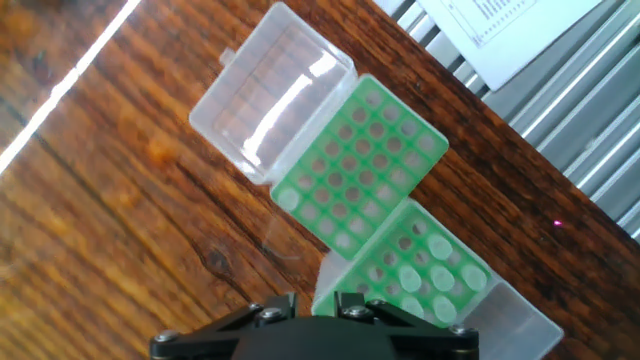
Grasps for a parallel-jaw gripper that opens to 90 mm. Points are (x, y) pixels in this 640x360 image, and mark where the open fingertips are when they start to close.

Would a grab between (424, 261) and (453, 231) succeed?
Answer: Yes

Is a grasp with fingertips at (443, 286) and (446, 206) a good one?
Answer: No

